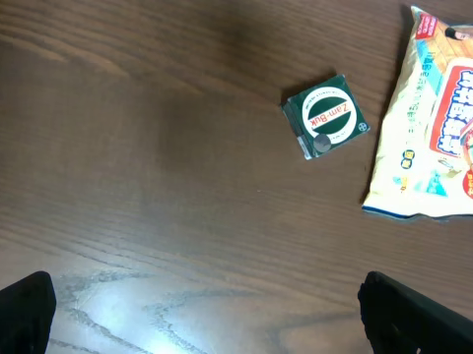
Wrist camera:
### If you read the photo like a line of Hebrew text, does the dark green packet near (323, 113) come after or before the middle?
Before.

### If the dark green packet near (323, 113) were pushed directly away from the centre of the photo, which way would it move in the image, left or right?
Right.

